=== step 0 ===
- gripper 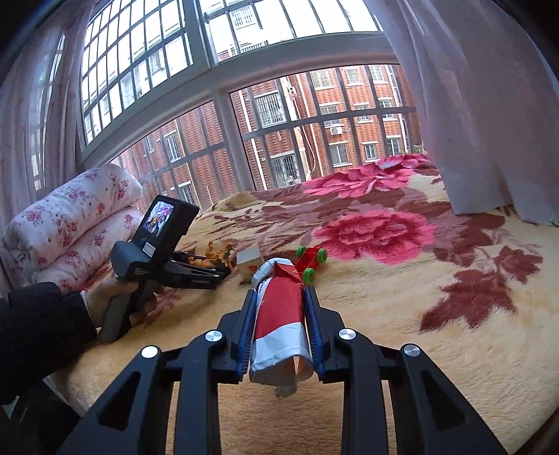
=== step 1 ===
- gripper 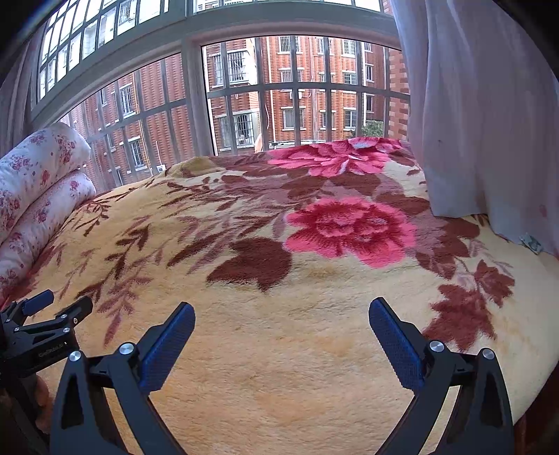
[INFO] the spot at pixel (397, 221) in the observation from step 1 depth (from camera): 311 mm.
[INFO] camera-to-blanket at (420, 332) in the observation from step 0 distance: 126 mm.
